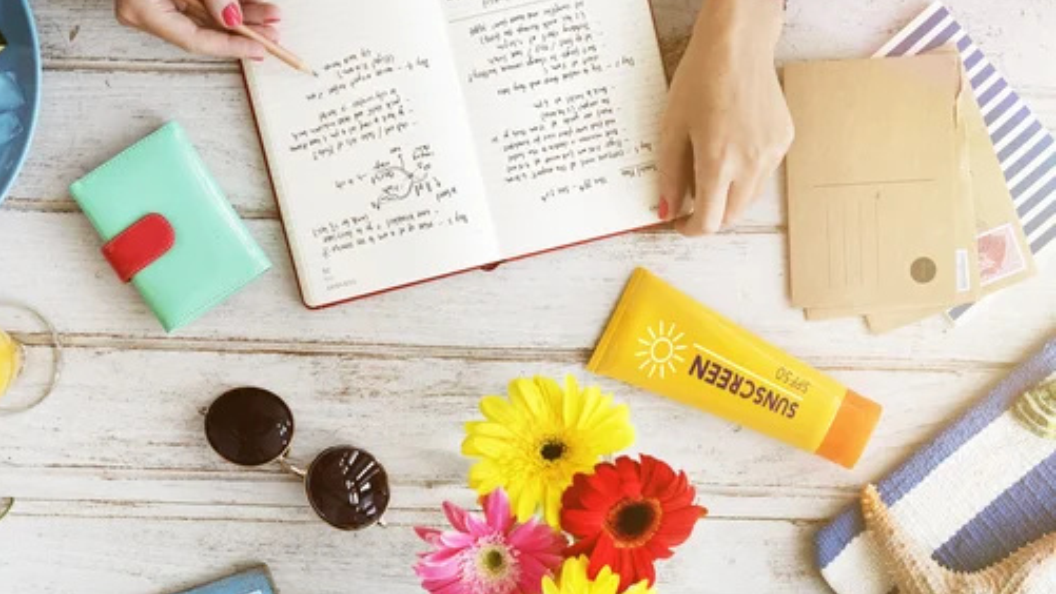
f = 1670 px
| range to the notebook page located at 369,129 (cm) | 98.4 |
| gripper opening for the sunscreen tube (cm) | 5.3 |
| the sunscreen tube observed depth (cm) | 99.0 |
| the sunscreen tube longest dimension (cm) | 16.9 |
